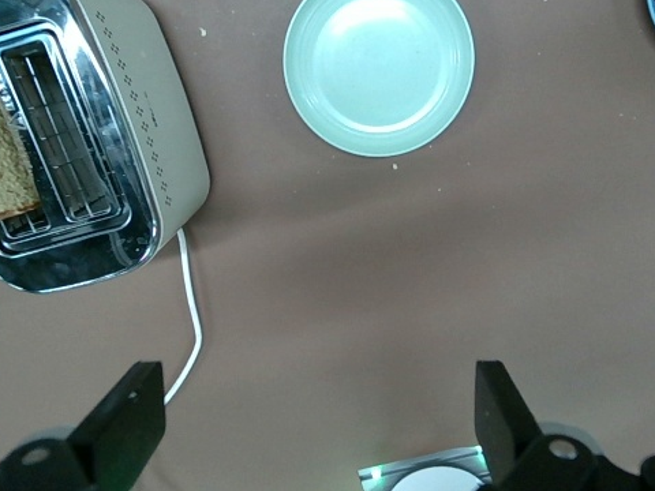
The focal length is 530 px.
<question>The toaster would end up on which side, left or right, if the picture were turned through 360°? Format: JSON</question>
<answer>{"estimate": "left"}</answer>
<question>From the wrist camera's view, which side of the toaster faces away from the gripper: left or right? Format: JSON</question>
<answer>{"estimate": "left"}</answer>
